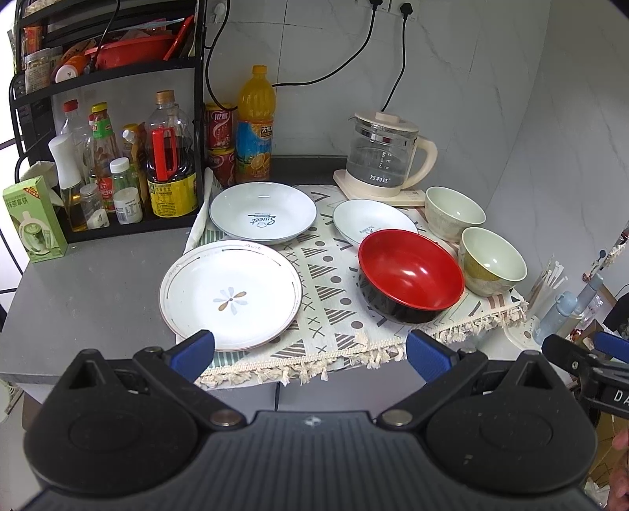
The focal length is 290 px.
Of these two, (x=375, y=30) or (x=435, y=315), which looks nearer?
(x=435, y=315)

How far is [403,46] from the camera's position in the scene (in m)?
0.573

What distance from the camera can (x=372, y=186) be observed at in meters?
0.634

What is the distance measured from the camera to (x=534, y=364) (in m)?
0.074

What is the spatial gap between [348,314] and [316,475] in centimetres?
38.5

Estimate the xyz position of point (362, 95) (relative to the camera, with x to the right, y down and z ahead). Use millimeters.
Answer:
(132, -432, 660)

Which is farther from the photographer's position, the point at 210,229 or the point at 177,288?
the point at 210,229

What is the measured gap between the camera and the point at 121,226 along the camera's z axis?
48.0cm

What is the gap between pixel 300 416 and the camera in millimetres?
59

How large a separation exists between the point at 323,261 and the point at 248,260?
0.128 meters

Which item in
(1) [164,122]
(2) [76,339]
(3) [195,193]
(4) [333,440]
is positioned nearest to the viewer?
(4) [333,440]

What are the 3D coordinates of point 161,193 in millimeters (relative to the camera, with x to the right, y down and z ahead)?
(-271, -124, 467)

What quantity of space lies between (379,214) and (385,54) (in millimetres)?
428

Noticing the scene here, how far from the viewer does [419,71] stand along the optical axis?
640 mm

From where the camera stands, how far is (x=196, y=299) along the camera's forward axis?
0.394m

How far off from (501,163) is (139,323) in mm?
1303

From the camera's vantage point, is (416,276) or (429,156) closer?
(416,276)

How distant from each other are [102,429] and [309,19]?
0.730 meters

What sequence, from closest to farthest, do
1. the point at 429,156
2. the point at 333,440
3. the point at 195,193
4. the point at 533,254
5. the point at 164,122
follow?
the point at 333,440
the point at 164,122
the point at 195,193
the point at 429,156
the point at 533,254

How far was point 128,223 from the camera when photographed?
1.587 ft

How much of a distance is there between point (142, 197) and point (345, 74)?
1.796 feet

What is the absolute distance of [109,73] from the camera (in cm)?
30.4

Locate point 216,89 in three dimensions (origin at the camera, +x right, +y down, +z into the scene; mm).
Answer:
(-212, -386, 542)
